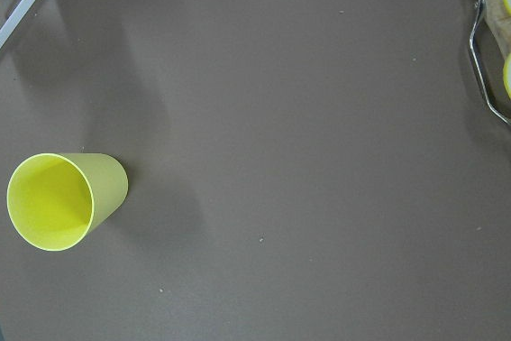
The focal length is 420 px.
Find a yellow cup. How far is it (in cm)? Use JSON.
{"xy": [60, 198], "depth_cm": 38.3}
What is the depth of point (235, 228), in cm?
37.6
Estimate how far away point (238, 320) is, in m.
0.380
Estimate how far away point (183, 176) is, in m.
0.385
